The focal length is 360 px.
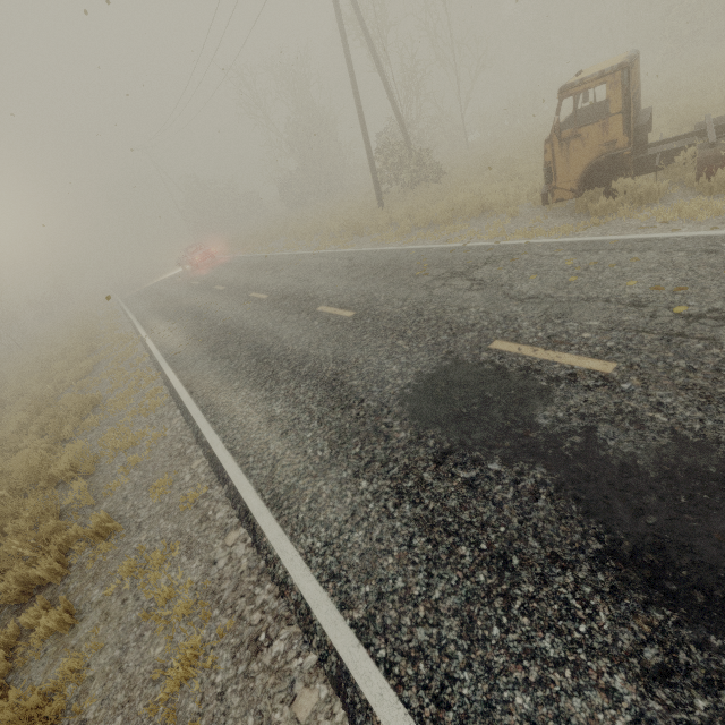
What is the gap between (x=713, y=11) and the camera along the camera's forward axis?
18219 millimetres

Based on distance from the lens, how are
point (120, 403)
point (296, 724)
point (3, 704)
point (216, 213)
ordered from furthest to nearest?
point (216, 213)
point (120, 403)
point (3, 704)
point (296, 724)

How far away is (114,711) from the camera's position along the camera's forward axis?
320 cm

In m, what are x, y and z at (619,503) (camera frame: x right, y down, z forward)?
(1.96, 1.08, 2.77)

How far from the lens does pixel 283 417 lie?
563cm

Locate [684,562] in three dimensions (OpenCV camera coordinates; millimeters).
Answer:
(2085, 1294, 2346)

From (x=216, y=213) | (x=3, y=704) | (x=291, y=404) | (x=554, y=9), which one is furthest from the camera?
(x=216, y=213)

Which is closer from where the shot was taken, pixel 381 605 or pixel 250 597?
pixel 381 605

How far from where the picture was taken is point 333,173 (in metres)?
30.6

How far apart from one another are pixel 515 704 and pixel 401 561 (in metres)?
1.16

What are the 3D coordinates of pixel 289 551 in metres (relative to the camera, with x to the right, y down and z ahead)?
(-0.74, 1.91, 3.68)

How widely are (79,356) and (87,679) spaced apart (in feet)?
47.5

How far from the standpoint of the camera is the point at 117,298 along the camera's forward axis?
3039cm

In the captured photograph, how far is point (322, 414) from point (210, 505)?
1.93 m

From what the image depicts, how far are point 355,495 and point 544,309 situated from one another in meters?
3.73

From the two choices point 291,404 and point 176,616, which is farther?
point 291,404

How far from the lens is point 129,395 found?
384 inches

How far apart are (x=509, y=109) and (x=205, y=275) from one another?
23289 mm

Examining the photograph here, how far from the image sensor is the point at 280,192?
32.9m

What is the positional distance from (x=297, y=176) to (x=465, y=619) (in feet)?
111

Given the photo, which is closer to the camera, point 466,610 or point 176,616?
point 466,610

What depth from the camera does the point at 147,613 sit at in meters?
3.91

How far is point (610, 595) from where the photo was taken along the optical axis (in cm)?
237
